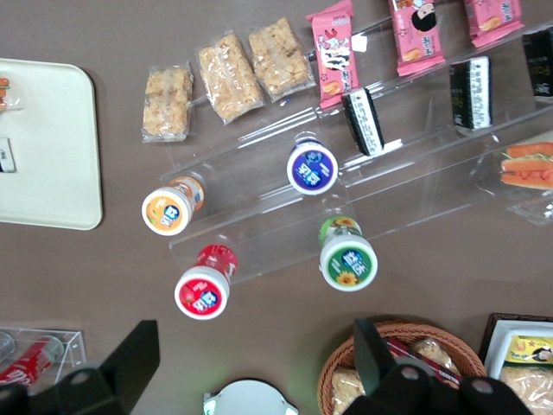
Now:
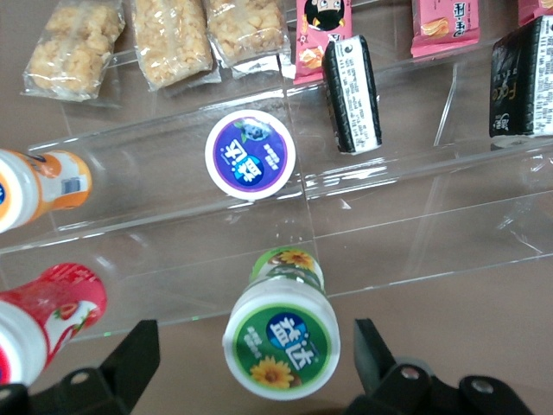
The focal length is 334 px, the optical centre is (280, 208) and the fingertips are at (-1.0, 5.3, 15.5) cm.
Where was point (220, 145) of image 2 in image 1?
[295, 167]
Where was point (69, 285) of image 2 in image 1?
[221, 256]
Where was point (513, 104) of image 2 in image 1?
[462, 110]
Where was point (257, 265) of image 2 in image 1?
[323, 228]
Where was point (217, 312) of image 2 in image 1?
[303, 258]
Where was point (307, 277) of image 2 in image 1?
[353, 231]
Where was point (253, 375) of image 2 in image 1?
[337, 281]
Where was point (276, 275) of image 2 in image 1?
[338, 233]
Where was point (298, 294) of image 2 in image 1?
[353, 240]
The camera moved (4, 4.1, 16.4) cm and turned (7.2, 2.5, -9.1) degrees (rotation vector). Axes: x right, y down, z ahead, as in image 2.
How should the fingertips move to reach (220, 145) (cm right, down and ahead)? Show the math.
Same point in image 1: (295, 167)
Lens distortion: small
With the camera's turn undone = (295, 167) rotated by (-7.2, -2.5, 9.1) degrees = (283, 211)
Disparity in y = 211 - 145 = 66 px
Pixels from centre = 211 - 208 = 3 px
Depth = (focal length * move down - pixels from centre * move ahead) / disparity = (334 * 4.1 - 3 * 16.4) / 66 = (1369.4 - 49.2) / 66 = 1320.2 / 66 = 20.0 cm
Right of the camera = (x - centre x) * depth / focal length = (220 - 280) * 20.0 / 334 = -3.6 cm
Down from the camera = (y - centre y) * depth / focal length = (145 - 208) * 20.0 / 334 = -3.8 cm
Offset = (right, down, depth) - fingertips = (-3.6, -3.8, 20.0) - (-1.0, 5.3, 15.5) = (-2.6, -9.1, 4.5) cm
Between the fingers? no
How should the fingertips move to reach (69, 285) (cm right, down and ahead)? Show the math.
Same point in image 1: (221, 256)
Lens distortion: small
With the camera's turn undone = (221, 256) rotated by (-7.2, -2.5, 9.1) degrees = (194, 289)
Disparity in x = 194 - 69 = 125 px
Pixels from centre = 194 - 280 = -86 px
Depth = (focal length * move right - pixels from centre * move ahead) / disparity = (334 * 4 - (-86) * 16.4) / 125 = (1336 - (-1410.4)) / 125 = 2746.4 / 125 = 22.0 cm
Right of the camera: about -14.1 cm
Down from the camera: about 5.2 cm
Offset = (right, down, depth) - fingertips = (-14.1, 5.2, 22.0) - (-1.0, 5.3, 15.5) = (-13.1, -0.1, 6.5) cm
Between the fingers? no
